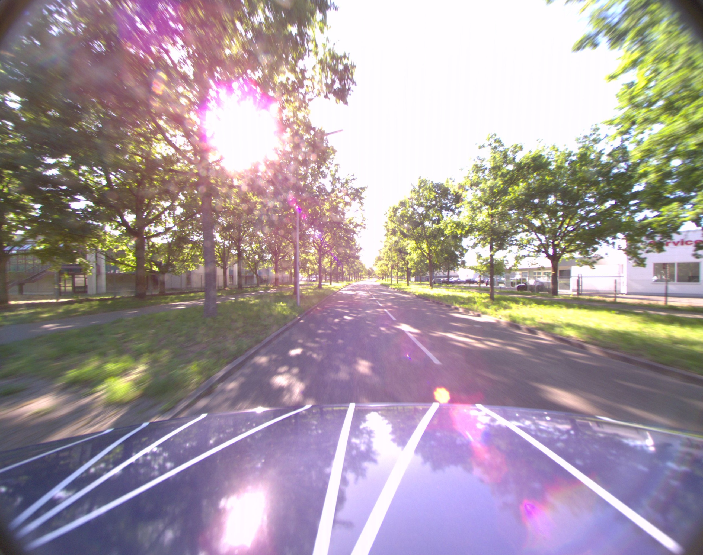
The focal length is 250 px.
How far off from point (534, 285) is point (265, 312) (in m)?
27.6

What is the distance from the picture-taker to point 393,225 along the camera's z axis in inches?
944

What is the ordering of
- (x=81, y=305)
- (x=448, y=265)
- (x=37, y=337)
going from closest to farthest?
(x=37, y=337)
(x=81, y=305)
(x=448, y=265)

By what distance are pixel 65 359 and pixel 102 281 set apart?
129 feet

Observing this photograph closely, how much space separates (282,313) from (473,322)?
734 centimetres

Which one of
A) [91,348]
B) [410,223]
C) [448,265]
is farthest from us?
[448,265]

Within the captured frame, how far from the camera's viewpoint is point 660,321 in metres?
7.85

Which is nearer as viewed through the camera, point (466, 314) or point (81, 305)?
point (466, 314)

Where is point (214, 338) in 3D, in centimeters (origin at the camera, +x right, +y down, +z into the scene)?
(-347, 146, 621)

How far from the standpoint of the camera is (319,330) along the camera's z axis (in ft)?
26.3

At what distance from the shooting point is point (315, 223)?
18583mm

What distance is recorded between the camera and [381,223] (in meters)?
26.3

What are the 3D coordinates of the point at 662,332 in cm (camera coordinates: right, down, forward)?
(822, 139, 656)

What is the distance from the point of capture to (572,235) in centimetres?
1768

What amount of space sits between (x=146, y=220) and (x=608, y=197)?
85.4 ft

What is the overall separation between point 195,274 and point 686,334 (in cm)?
5146

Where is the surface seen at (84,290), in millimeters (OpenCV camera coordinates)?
(-36076, 1306, 33196)

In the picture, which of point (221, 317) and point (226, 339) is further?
point (221, 317)

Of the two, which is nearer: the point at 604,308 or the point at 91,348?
the point at 91,348

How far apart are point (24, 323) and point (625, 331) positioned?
1826 centimetres

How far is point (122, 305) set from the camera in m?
12.9

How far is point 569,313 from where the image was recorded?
31.9ft

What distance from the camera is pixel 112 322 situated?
853 cm
